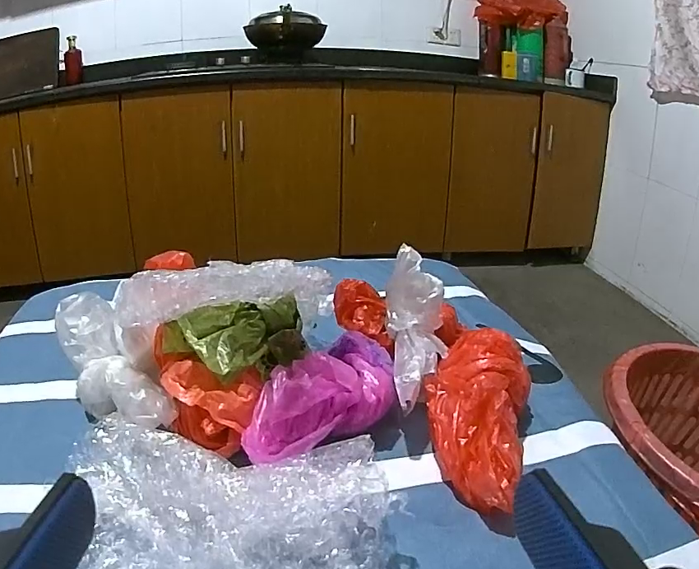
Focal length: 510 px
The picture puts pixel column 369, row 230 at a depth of 189 centimetres.
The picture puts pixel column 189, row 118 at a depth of 158 centimetres.
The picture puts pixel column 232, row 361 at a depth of 30 centimetres.
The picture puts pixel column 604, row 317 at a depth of 168 centimetres.
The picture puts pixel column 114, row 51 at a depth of 187 centimetres.
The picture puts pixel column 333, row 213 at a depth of 183 centimetres.
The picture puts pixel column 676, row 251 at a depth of 161 centimetres.
